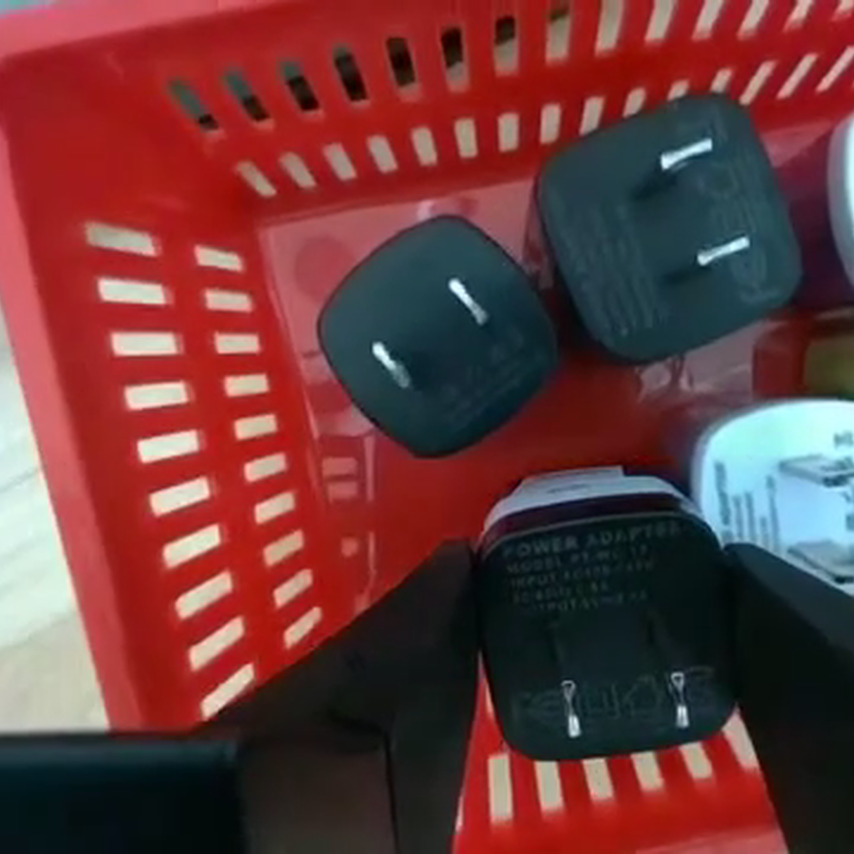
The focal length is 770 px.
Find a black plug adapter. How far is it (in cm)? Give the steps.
Location: (435, 330)
Opposite edges: (368, 256), (509, 417)
Span in pixels = √((509 - 368)² + (417 - 256)²) = 214 px
True span ≈ 2.9 cm
Distance from the camera = focal length × true span / span in pixels = 770 × 2.9 / 214 = 10.4 cm
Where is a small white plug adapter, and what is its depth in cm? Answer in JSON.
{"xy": [798, 487], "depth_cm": 10.6}
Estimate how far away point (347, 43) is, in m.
0.093
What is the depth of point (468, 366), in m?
0.105
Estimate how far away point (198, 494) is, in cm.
11.1
